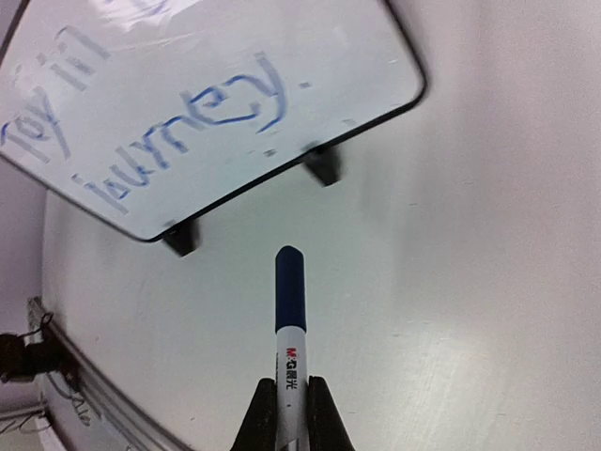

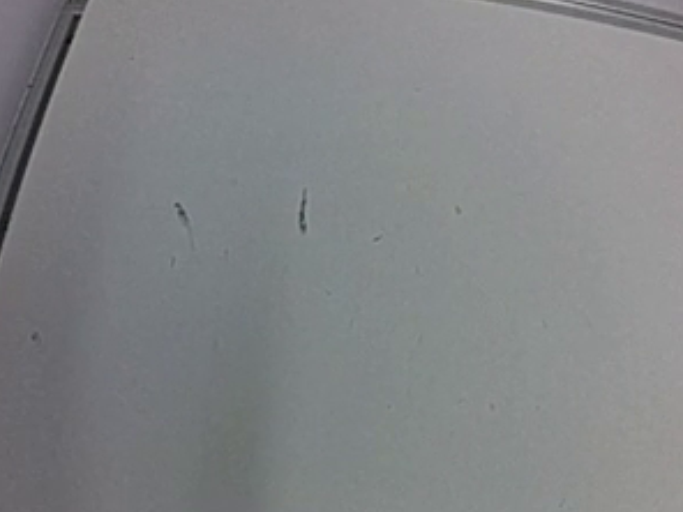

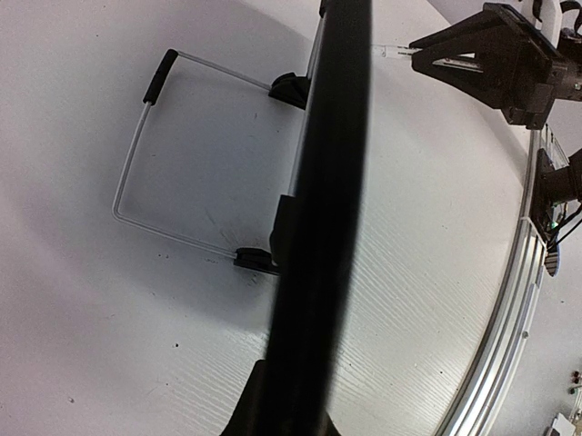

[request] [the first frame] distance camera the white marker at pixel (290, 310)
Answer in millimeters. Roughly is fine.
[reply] 113
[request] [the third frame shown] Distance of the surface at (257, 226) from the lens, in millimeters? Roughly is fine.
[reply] 243
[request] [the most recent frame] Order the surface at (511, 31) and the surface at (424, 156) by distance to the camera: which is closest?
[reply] surface at (511, 31)
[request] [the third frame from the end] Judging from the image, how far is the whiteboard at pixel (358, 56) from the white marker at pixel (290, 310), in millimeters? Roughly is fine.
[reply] 130
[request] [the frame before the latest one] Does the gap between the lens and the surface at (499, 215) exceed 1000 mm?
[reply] no
